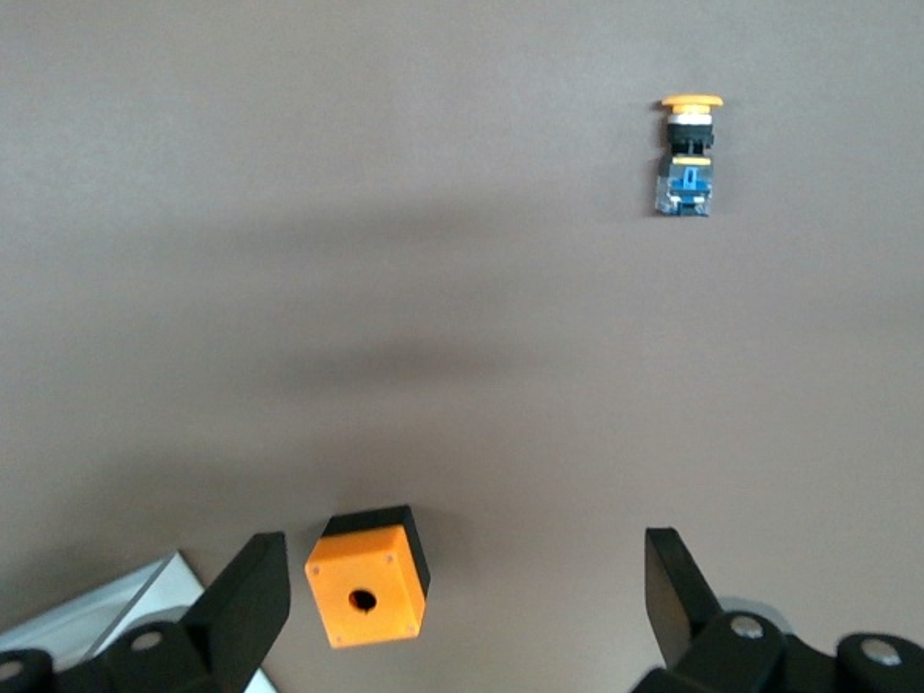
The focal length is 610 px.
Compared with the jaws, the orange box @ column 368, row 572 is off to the left.
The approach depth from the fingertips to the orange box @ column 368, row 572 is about twenty-seven centimetres.
